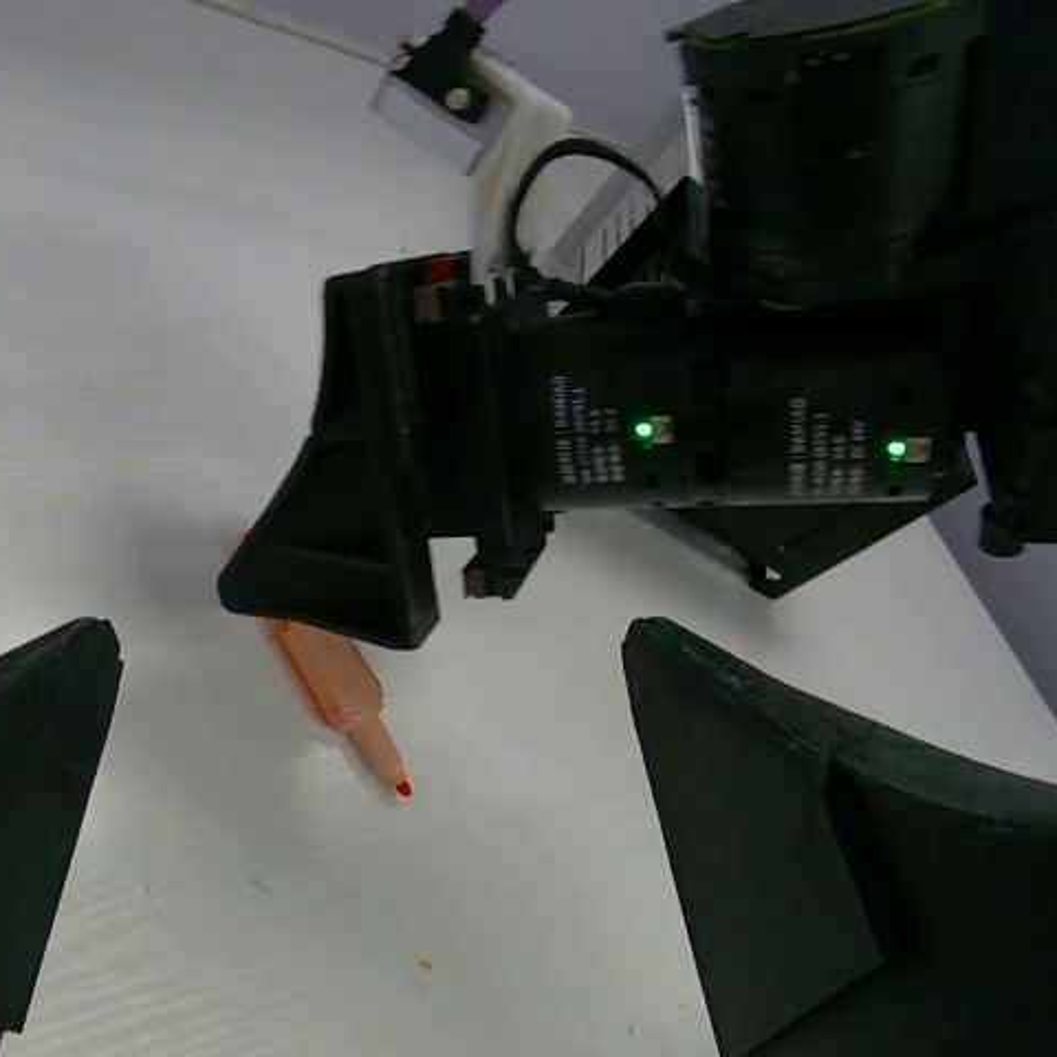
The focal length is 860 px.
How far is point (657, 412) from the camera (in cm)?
22.0
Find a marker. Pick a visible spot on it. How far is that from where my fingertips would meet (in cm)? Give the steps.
Where the fingertips would meet: pixel (368, 634), depth ~ 14.9 cm
Marker: pixel (331, 679), depth ~ 32.0 cm
Forward = object depth - fingertip depth = 32.0 - 14.9 = 17.1 cm
Right of the fingertips ~ -2.1 cm
Down from the fingertips ~ 3.5 cm
Straight-line distance = sqrt(forward**2 + right**2 + down**2) = sqrt(17.1**2 + (-2.1)**2 + 3.5**2) = 17.6 cm
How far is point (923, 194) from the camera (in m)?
0.171
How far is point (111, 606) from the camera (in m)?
0.302
